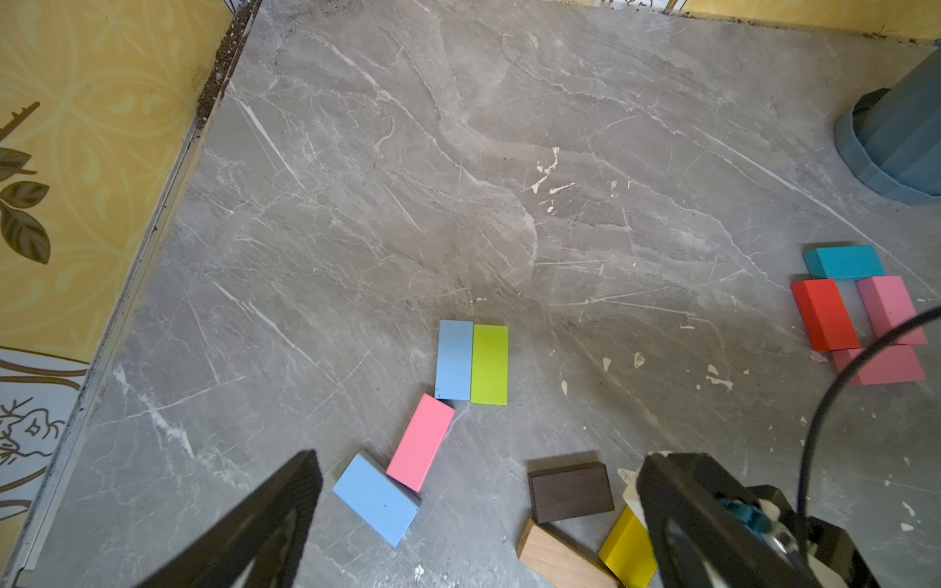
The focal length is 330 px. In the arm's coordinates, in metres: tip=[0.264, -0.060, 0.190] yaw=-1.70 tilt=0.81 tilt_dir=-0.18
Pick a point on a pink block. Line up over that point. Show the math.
Pink block: at (423, 437)
Where the gripper would land: (461, 431)
Offset right in the picture ≈ -0.031 m
Offset up in the picture ≈ -0.004 m
Picture right, in the arm's axes = (cos(yaw), sin(yaw)) = (cos(-1.70), sin(-1.70)) = (-0.129, -0.992)
Picture up, in the arm's axes = (-sin(yaw), cos(yaw)) = (0.992, -0.129)
Move = offset right · picture right + offset up · picture up = -0.031 · (-0.129, -0.992) + (-0.004) · (0.992, -0.129) = (0.000, 0.031) m
New position = tip + move = (0.264, -0.060) + (0.000, 0.031) = (0.264, -0.029) m
Distance to move = √(0.000² + 0.031²) = 0.031 m
Lined up to begin with (within 0.02 m)? 0.031 ≥ 0.02, so no
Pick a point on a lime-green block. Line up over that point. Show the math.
Lime-green block: at (491, 337)
Where the gripper would land: (461, 431)
Offset right in the picture ≈ 0.024 m
Offset up in the picture ≈ 0.069 m
Picture right, in the arm's axes = (cos(yaw), sin(yaw)) = (cos(-1.70), sin(-1.70)) = (-0.129, -0.992)
Picture up, in the arm's axes = (-sin(yaw), cos(yaw)) = (0.992, -0.129)
Move = offset right · picture right + offset up · picture up = 0.024 · (-0.129, -0.992) + 0.069 · (0.992, -0.129) = (0.065, -0.033) m
New position = tip + move = (0.264, -0.060) + (0.065, -0.033) = (0.329, -0.093) m
Distance to move = √(0.065² + (-0.033)²) = 0.073 m
Lined up to begin with (within 0.02 m)? 0.073 ≥ 0.02, so no
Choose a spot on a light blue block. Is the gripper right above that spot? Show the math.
Light blue block: at (374, 495)
Where the gripper would land: (461, 431)
Offset right in the picture ≈ -0.065 m
Offset up in the picture ≈ -0.040 m
Picture right, in the arm's axes = (cos(yaw), sin(yaw)) = (cos(-1.70), sin(-1.70)) = (-0.129, -0.992)
Picture up, in the arm's axes = (-sin(yaw), cos(yaw)) = (0.992, -0.129)
Move = offset right · picture right + offset up · picture up = -0.065 · (-0.129, -0.992) + (-0.040) · (0.992, -0.129) = (-0.031, 0.070) m
New position = tip + move = (0.264, -0.060) + (-0.031, 0.070) = (0.233, 0.010) m
Distance to move = √((-0.031)² + 0.070²) = 0.077 m
Lined up (within 0.02 m)? 0.077 ≥ 0.02, so no
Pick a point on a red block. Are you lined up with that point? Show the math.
Red block: at (831, 331)
Where the gripper would land: (461, 431)
Offset right in the picture ≈ 0.330 m
Offset up in the picture ≈ 0.075 m
Picture right, in the arm's axes = (cos(yaw), sin(yaw)) = (cos(-1.70), sin(-1.70)) = (-0.129, -0.992)
Picture up, in the arm's axes = (-sin(yaw), cos(yaw)) = (0.992, -0.129)
Move = offset right · picture right + offset up · picture up = 0.330 · (-0.129, -0.992) + 0.075 · (0.992, -0.129) = (0.032, -0.337) m
New position = tip + move = (0.264, -0.060) + (0.032, -0.337) = (0.296, -0.397) m
Distance to move = √(0.032² + (-0.337)²) = 0.339 m
Lined up (within 0.02 m)? 0.339 ≥ 0.02, so no
